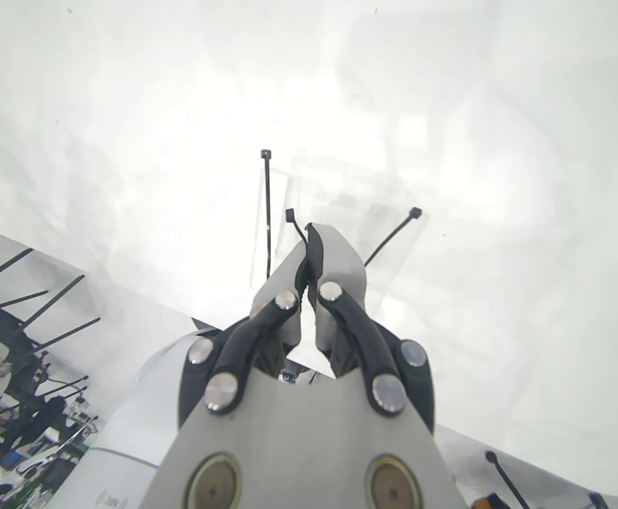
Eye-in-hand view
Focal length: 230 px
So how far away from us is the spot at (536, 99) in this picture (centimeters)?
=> ~10.8 cm
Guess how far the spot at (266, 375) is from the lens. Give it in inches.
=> ~2.5 in
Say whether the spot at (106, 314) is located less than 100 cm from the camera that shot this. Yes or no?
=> no
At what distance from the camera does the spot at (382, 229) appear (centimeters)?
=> ~16.1 cm
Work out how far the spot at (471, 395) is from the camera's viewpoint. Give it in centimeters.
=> ~21.8 cm
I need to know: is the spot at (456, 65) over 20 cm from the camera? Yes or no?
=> no
